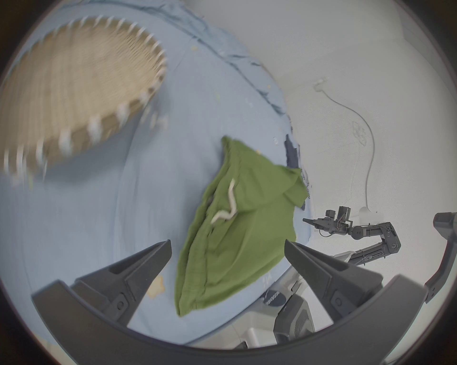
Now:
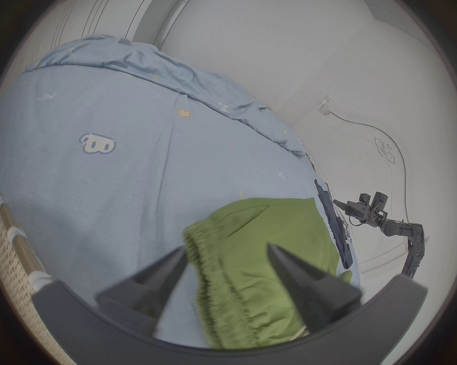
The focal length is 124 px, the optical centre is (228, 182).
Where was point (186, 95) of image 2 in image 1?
[197, 39]
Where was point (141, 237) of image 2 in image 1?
[166, 75]
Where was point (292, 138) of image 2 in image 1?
[275, 95]
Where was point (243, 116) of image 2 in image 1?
[234, 61]
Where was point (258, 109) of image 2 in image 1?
[250, 62]
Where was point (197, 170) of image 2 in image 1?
[195, 70]
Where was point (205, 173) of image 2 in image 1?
[198, 72]
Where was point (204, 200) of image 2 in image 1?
[195, 79]
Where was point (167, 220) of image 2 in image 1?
[178, 76]
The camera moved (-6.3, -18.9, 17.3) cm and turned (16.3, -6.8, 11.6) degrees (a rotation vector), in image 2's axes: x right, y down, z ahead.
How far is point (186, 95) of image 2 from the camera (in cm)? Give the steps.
Match in image 1: (197, 39)
Lens distortion: too large to triangulate
Depth ≈ 30.2 cm
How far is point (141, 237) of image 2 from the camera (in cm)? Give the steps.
Match in image 1: (166, 75)
Lens distortion: too large to triangulate
Depth ≈ 9.4 cm
